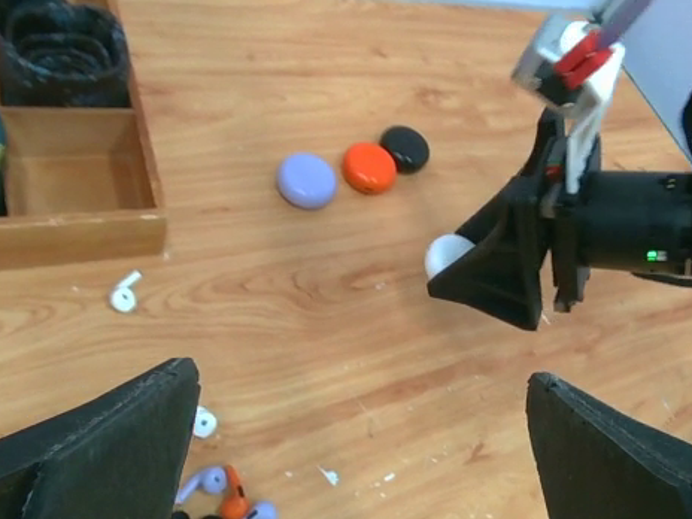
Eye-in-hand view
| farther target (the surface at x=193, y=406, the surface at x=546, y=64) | surface at x=546, y=64 |
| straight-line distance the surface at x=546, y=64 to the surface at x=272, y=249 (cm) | 24.7 |
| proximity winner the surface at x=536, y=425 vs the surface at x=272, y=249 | surface at x=536, y=425 |
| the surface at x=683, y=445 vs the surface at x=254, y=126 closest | surface at x=683, y=445 |
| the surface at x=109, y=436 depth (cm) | 9.8 |
